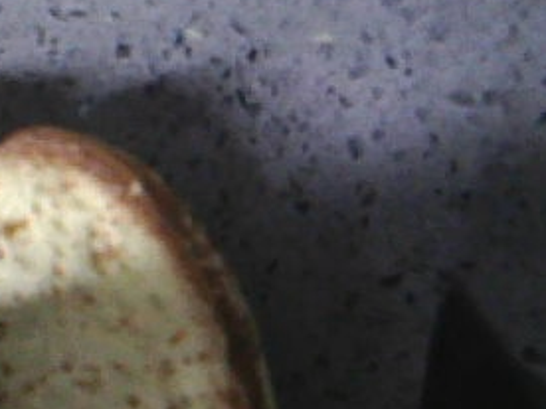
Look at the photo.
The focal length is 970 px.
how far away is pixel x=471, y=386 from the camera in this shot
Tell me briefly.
Looking through the camera, pixel x=471, y=386 is about 10.3 centimeters away.

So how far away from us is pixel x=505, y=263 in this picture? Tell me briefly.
Relative to the camera, pixel x=505, y=263 sits at a depth of 13.9 centimeters.

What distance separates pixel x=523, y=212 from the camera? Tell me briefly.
In this image, the depth of pixel x=523, y=212 is roughly 13.8 centimeters.

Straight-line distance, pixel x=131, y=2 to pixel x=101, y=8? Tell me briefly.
The distance from pixel x=131, y=2 to pixel x=101, y=8 is 0.5 centimeters.

